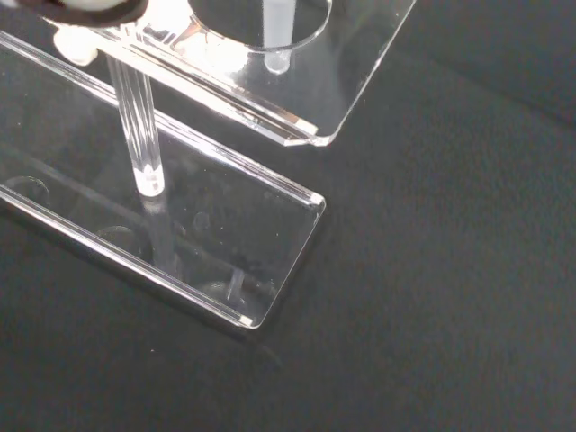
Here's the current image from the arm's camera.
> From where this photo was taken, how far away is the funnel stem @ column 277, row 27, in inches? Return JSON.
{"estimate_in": 6.5}
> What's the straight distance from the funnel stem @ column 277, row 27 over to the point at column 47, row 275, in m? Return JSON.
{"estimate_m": 0.217}
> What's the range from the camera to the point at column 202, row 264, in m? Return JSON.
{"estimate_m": 0.327}
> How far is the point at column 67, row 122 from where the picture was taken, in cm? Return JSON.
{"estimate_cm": 35.3}
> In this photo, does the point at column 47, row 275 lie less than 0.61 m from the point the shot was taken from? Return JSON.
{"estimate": true}
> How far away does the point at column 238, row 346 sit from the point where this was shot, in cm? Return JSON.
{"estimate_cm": 31.1}
